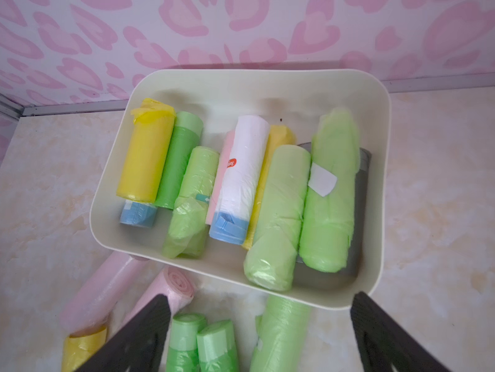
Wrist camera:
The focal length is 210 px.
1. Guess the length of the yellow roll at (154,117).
Around 5.3 in
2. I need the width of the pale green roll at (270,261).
Around 1.8 in
